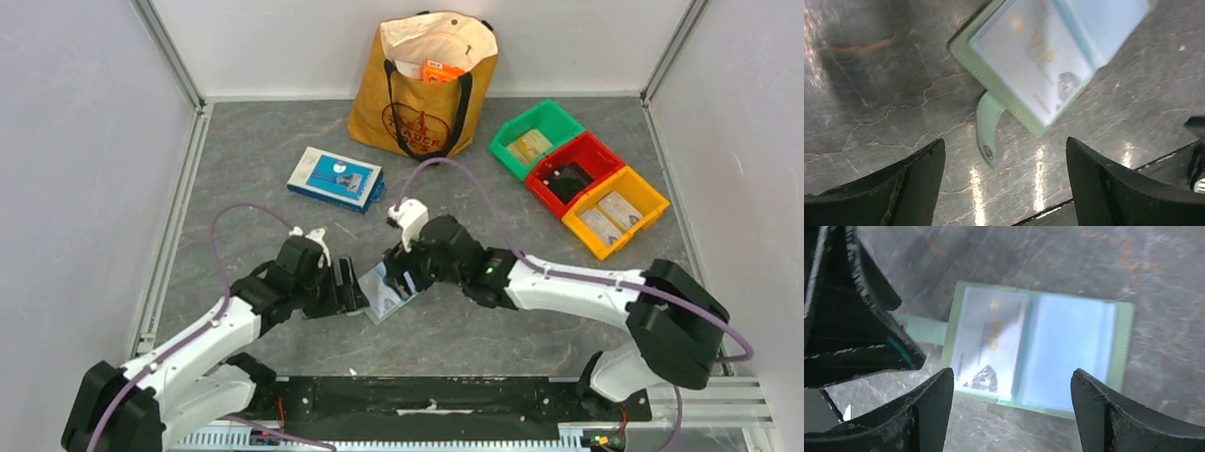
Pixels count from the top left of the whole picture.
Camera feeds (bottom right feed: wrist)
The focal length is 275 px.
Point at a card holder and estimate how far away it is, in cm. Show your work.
Location: (1037, 349)
Edges: (1002, 405), (1017, 289)
Span in the image = sqrt((1017 - 1002)^2 + (405 - 289)^2) = 117 px
Physical span ≈ 10.4 cm
Depth = focal length * physical span / span in the image = 275 * 10.4 / 117 = 24.4 cm
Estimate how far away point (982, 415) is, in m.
0.247
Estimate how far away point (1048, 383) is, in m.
0.230
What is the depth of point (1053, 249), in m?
0.248
